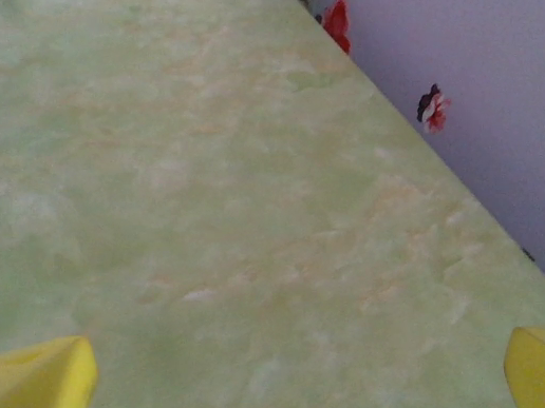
Q: Quick one: depth of point 277,274? Use a full sentence.
A: The photo places point 277,274 at a depth of 9.3 in.
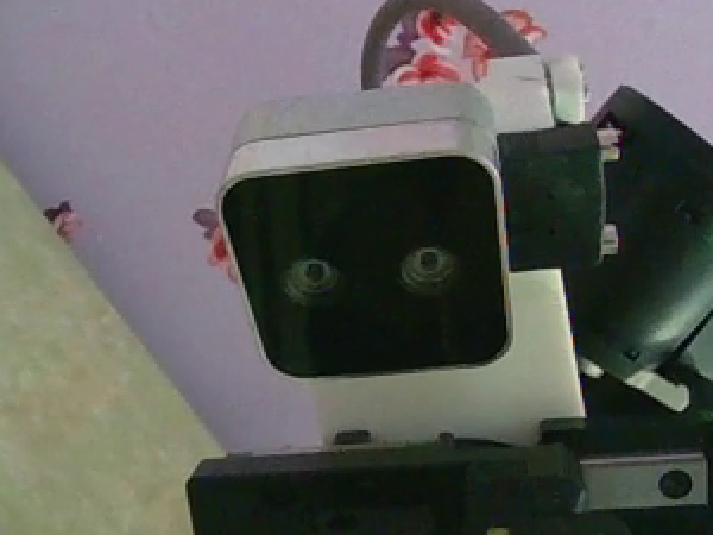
Q: Quick one: depth of point 426,267? Use a full sentence.
A: The photo places point 426,267 at a depth of 5.6 in.
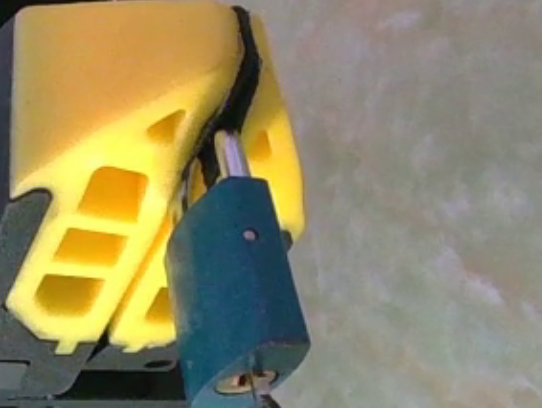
Q: Quick one: depth of point 171,257? Use a full sentence.
A: The photo places point 171,257 at a depth of 4.4 in.
